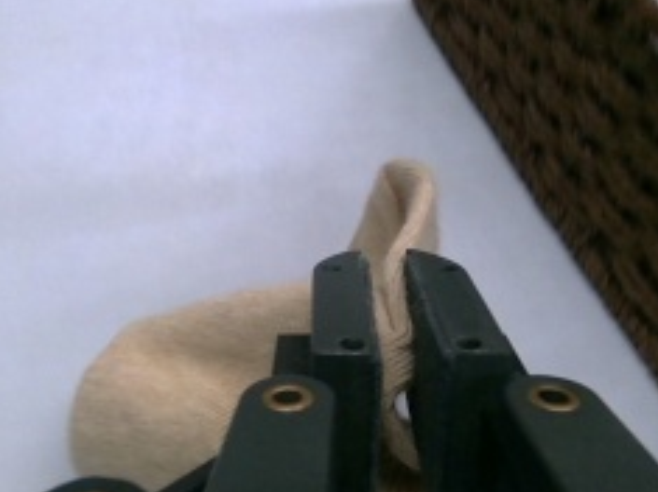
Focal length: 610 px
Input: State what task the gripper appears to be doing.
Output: Picking up a piece of fabric
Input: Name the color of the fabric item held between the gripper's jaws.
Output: Beige or tan
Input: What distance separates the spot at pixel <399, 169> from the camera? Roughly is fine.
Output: Roughly 6 inches.
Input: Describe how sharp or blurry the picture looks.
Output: The picture is somewhat soft and blurry, with little fine detail.
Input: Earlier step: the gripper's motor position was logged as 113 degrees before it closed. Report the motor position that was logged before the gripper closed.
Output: The logged motor position was 113 degrees.
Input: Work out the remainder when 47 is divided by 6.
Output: The remainder is 5.
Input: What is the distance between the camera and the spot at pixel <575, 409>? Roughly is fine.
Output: Roughly 3 inches.
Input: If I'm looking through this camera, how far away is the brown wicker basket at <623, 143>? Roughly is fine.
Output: Roughly 7 inches.
